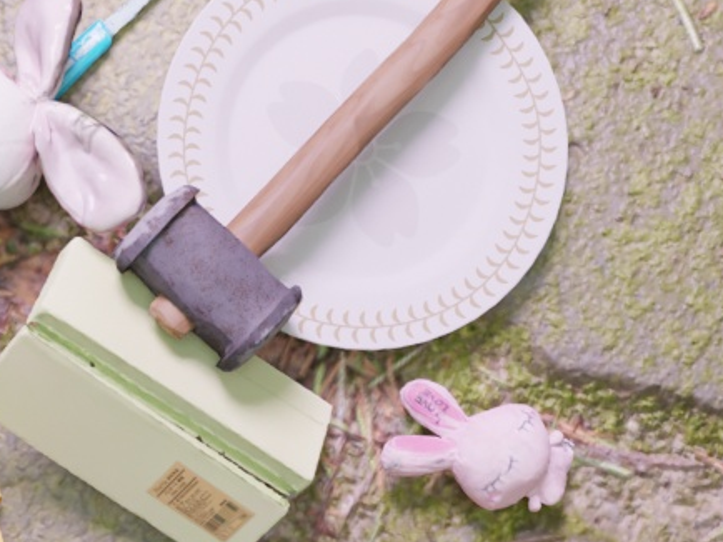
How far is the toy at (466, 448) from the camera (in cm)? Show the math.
Endpoints: (385, 442), (564, 492)
True size ≈ 10.8 cm
Size in the image = √((564 − 385)² + (492 − 442)²) = 186 px
Focal length ≈ 1530 px
Depth = focal length × true size ÷ size in the image = 1530 × 10.8 ÷ 186 = 88.8 cm
